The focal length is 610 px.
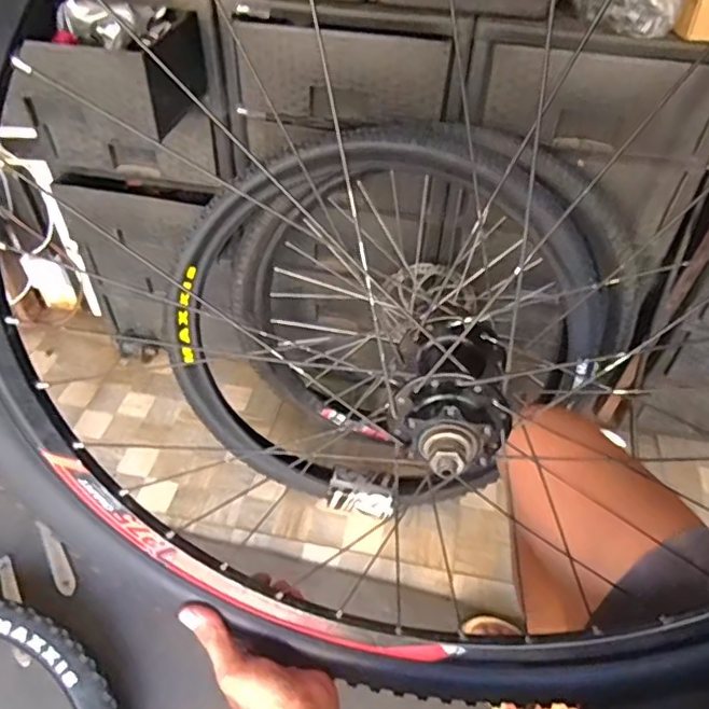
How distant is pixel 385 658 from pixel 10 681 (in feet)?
2.377

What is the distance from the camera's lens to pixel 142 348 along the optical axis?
54.74 inches

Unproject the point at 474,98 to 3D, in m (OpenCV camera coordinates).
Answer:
(0.175, -0.373, 0.889)

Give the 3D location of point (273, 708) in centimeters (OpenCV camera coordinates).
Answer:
(-6.4, 27.8, 47.8)

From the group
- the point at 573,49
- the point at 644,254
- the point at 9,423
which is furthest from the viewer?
the point at 644,254

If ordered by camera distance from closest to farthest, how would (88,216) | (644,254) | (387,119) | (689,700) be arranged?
1. (689,700)
2. (387,119)
3. (644,254)
4. (88,216)

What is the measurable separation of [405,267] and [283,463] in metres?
0.423

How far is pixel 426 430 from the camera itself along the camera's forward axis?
1.036 feet

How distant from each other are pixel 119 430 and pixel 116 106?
0.702m

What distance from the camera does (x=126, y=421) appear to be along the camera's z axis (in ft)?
4.278

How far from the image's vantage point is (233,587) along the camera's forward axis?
51.3 cm

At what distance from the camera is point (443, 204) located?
39.70 inches

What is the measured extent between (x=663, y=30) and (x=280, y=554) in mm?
994

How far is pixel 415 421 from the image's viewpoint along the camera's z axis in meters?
0.316

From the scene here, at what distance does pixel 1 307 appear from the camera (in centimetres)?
37.8

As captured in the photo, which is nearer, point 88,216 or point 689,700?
point 689,700

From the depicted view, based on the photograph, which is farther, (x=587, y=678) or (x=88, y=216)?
(x=88, y=216)

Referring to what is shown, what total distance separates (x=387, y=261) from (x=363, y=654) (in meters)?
0.667

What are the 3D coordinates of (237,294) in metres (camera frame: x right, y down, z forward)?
(-0.200, -0.102, 1.044)

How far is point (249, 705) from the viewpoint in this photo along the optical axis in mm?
479

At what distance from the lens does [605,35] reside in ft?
2.636

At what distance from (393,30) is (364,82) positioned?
0.258 feet

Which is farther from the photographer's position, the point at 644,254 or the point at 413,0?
the point at 644,254
